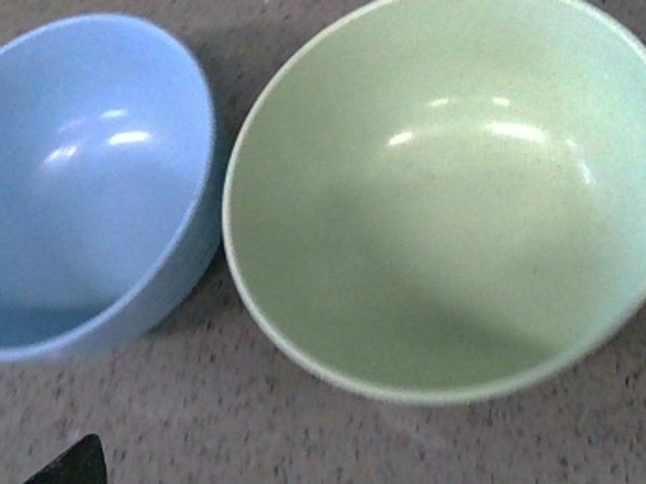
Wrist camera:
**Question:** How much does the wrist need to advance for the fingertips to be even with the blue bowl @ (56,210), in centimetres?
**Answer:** Close to 21.1 cm.

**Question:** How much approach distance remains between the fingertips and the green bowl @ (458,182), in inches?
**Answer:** Around 7.0 in to go.

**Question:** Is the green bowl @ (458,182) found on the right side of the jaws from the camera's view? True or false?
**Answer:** true

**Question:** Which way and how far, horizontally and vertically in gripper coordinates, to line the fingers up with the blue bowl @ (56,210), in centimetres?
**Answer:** The in-plane displacement from the gripper axis to the blue bowl @ (56,210) amounts to 12.5 cm left and 5.8 cm down.

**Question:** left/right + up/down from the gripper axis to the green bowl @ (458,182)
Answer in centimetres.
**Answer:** Move the gripper 3.7 cm right and 3.2 cm down.

